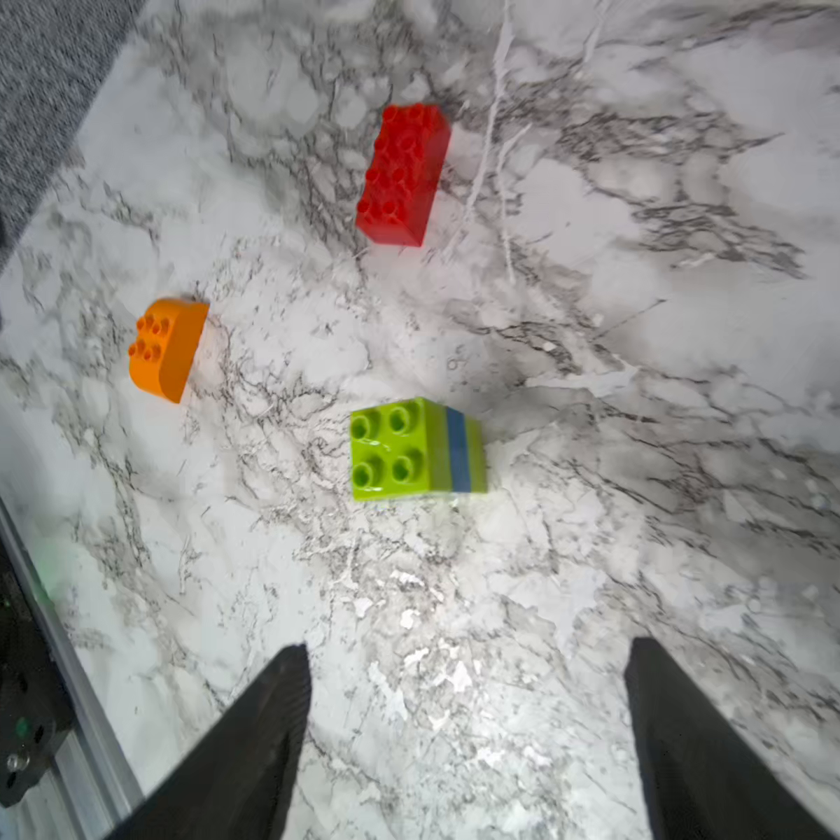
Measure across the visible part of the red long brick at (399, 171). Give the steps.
True size ≈ 3.7 cm
Edges: (370, 164), (438, 182)
Size in the image = sqrt((438 - 370)^2 + (182 - 164)^2) = 70 px
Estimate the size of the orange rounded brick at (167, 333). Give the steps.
True size ≈ 5.9 cm
Edges: (149, 392), (178, 299)
Size in the image = sqrt((178 - 149)^2 + (392 - 299)^2) = 97 px
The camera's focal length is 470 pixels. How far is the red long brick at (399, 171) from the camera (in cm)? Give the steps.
Depth = focal length * true size / size in the image = 470 * 3.7 / 70 = 24.8 cm
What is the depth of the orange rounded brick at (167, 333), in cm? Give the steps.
Depth = focal length * true size / size in the image = 470 * 5.9 / 97 = 28.6 cm
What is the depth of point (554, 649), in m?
0.192
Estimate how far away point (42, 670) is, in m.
0.298
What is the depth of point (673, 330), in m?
0.196
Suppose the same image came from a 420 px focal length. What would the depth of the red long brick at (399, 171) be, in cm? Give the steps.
Depth = focal length * true size / size in the image = 420 * 3.7 / 70 = 22.2 cm
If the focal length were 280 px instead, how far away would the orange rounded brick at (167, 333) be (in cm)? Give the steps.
Depth = focal length * true size / size in the image = 280 * 5.9 / 97 = 17.0 cm
